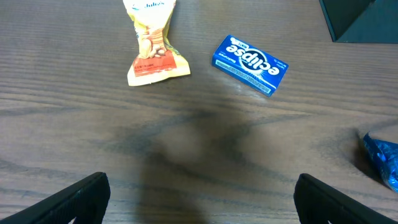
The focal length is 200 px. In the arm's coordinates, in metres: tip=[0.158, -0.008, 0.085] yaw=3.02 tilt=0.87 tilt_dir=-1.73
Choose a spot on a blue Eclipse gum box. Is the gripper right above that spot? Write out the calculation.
Blue Eclipse gum box: pixel (250, 64)
Where the gripper would land: (194, 191)
Gap right in the picture ≈ 0.056 m
Gap up in the picture ≈ 0.126 m
Picture right, in the arm's axes = (cos(yaw), sin(yaw)) = (cos(3.02), sin(3.02)) = (-0.993, 0.121)
Picture up, in the arm's axes = (-sin(yaw), cos(yaw)) = (-0.121, -0.993)
Move = gap right * picture right + gap up * picture up = 0.056 * (-0.993, 0.121) + 0.126 * (-0.121, -0.993) = (-0.071, -0.118) m
Goal = tip + move = (0.158, -0.008) + (-0.071, -0.118) = (0.087, -0.126) m
Distance to move = sqrt((-0.071)^2 + (-0.118)^2) = 0.138 m
Lined up (within 0.02 m)? 0.138 >= 0.02, so no
